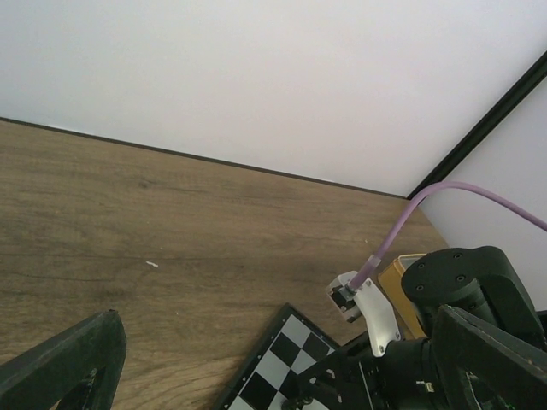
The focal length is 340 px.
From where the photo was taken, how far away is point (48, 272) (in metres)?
0.349

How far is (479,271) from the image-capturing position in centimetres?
21.7

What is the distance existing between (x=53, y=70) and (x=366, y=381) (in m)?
0.554

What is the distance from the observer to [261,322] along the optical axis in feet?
1.404

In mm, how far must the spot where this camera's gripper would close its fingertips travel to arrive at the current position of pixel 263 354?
312

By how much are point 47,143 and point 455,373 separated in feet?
1.828

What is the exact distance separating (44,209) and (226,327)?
260 mm

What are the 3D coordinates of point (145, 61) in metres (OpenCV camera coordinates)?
(-0.198, -0.221, 0.500)

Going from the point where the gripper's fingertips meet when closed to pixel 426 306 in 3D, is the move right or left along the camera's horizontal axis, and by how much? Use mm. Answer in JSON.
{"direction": "right", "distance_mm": 100}

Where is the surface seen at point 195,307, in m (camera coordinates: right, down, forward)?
(-0.097, 0.119, 0.398)

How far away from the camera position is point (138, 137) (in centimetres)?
58.7

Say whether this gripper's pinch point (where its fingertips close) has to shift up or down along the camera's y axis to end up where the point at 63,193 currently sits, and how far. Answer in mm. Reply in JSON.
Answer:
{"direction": "up", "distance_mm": 53}

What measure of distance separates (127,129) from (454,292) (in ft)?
1.794

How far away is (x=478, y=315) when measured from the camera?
0.704 feet

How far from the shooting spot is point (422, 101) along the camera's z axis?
736 mm

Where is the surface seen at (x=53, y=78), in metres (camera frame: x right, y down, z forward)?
(-0.323, -0.188, 0.478)

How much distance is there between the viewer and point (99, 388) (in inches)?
3.28

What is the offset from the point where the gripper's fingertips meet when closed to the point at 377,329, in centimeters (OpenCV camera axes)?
(8.9, 7.3, 20.1)

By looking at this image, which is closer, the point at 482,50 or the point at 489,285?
the point at 489,285

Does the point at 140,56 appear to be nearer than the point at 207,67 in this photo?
Yes

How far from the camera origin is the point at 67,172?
0.454m

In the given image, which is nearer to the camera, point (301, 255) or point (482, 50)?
point (301, 255)

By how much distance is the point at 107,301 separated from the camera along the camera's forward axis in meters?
0.355

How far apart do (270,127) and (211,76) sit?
157 millimetres

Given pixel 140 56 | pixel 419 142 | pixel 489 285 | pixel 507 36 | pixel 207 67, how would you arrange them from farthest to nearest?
1. pixel 419 142
2. pixel 507 36
3. pixel 207 67
4. pixel 140 56
5. pixel 489 285

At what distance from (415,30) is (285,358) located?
0.596m

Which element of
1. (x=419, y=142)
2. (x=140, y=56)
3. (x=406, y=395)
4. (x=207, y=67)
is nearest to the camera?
(x=406, y=395)
